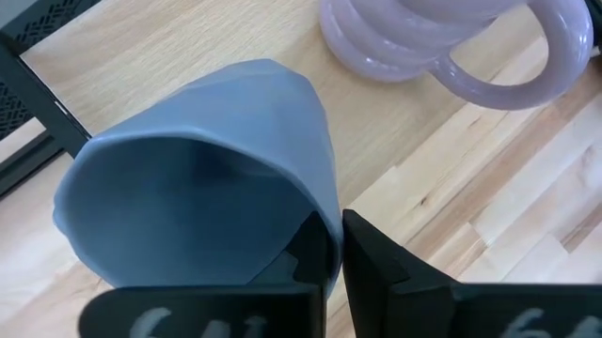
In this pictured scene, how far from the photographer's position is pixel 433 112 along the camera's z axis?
0.214 meters

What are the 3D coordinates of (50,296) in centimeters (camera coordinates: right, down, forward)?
(-26.1, 12.8, 31.0)

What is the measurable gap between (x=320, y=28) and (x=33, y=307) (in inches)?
15.16

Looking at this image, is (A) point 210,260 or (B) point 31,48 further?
(B) point 31,48

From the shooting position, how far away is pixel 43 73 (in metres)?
0.178

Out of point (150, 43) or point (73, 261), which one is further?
point (73, 261)

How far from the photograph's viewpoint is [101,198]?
0.343ft

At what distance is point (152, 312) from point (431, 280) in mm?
49

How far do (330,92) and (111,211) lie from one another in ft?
0.472

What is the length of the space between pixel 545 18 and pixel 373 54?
0.074 m

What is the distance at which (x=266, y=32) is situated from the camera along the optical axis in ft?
0.645

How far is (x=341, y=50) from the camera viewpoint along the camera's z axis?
7.14 inches

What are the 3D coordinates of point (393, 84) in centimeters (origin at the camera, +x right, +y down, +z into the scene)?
(6.2, -6.1, 20.9)

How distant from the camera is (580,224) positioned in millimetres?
401

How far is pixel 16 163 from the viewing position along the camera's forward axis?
0.295m

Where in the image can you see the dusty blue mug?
(208,169)

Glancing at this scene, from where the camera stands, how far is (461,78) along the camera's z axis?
7.22 inches

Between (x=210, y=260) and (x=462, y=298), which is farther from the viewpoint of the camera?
(x=210, y=260)
